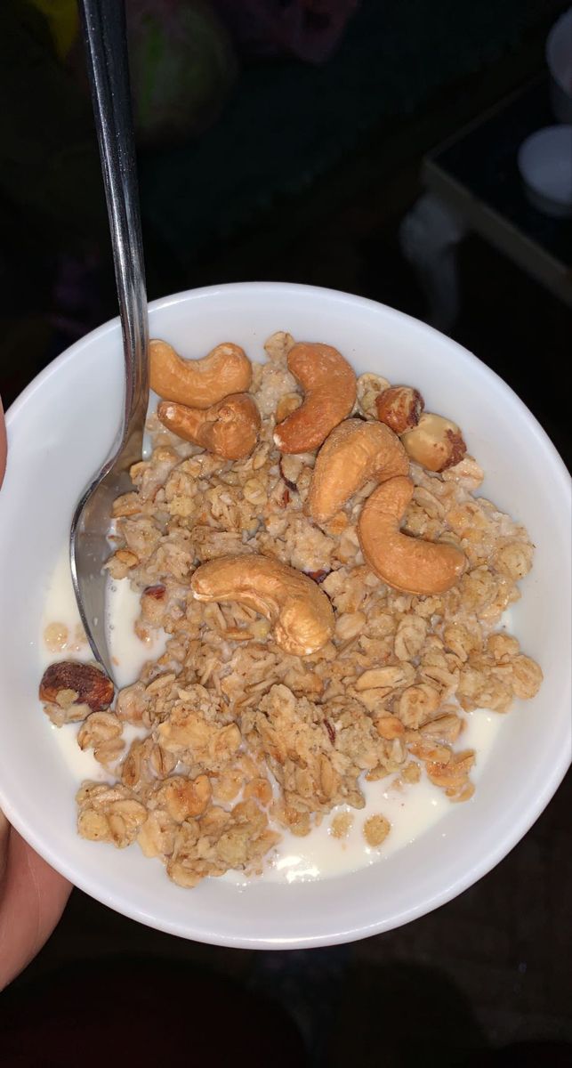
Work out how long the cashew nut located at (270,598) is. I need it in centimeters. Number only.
2.9
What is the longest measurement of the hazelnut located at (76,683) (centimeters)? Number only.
1.5
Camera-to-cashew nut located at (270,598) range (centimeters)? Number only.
26.6
